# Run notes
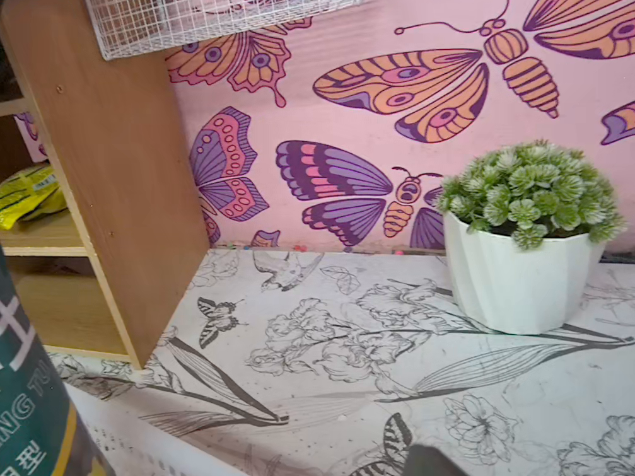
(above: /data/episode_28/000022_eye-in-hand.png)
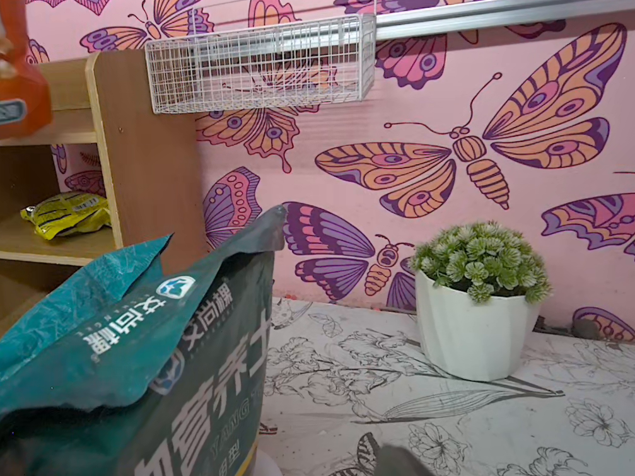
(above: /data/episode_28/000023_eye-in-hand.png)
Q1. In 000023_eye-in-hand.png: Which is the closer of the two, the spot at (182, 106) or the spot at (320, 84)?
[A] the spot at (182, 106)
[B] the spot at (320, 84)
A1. A

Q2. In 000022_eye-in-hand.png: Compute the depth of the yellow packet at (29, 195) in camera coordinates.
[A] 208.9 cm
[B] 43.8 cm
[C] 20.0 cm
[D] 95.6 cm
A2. B

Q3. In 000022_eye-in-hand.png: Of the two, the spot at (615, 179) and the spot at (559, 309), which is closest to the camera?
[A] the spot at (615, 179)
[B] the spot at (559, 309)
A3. B

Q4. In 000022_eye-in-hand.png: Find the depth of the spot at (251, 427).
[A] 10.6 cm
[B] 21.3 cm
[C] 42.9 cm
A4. C

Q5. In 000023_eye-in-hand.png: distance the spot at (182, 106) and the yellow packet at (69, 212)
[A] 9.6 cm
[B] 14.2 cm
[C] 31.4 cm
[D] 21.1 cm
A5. D

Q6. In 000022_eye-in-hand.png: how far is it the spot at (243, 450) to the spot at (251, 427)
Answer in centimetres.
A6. 2.4 cm

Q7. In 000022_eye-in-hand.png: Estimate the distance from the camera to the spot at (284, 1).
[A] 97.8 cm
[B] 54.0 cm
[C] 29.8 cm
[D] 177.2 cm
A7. B

